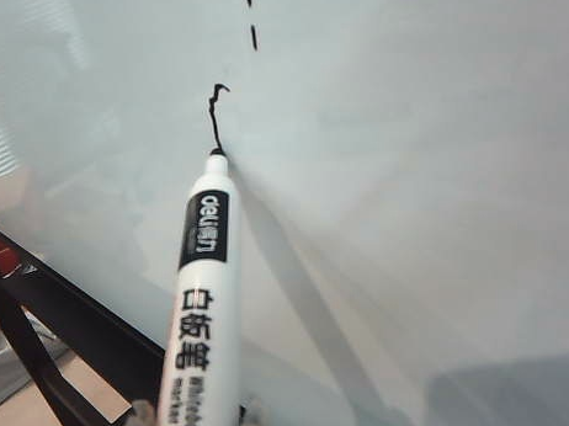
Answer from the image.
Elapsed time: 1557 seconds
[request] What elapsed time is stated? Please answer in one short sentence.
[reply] The stated elapsed time is 1557 seconds.
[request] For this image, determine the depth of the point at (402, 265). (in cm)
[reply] 14.6 centimetres
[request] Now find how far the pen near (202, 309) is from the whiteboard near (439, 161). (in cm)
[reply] 5.8 centimetres
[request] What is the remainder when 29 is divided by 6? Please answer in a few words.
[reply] The remainder is five
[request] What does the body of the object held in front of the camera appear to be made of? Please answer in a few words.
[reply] White plastic
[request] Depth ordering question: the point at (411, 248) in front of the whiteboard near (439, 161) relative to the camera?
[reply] Nope
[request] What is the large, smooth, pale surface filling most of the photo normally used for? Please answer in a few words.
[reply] Writing and drawing erasable notes
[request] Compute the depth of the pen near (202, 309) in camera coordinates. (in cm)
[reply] 10.9 centimetres
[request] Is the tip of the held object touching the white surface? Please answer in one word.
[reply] Yes
